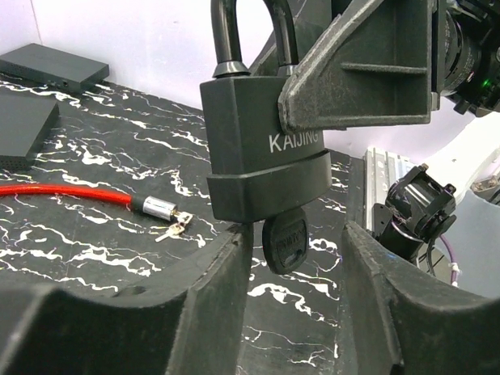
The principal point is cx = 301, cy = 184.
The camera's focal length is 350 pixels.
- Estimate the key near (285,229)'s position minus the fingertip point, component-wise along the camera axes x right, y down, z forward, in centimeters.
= -0.4, 0.0, -1.2
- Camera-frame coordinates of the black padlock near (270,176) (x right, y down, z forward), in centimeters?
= -1.0, -0.3, 11.9
